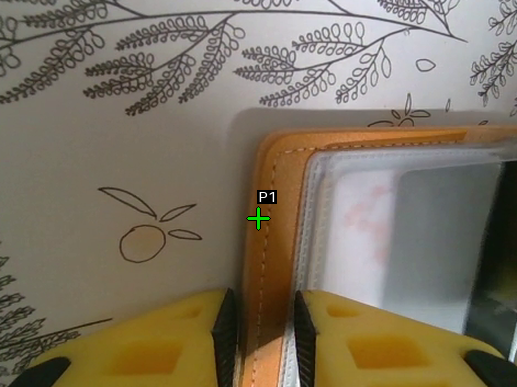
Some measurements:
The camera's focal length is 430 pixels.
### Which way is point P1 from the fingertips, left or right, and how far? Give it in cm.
Left by 0.2 centimetres

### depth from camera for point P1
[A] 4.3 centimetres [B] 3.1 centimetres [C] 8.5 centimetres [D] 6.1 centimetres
C

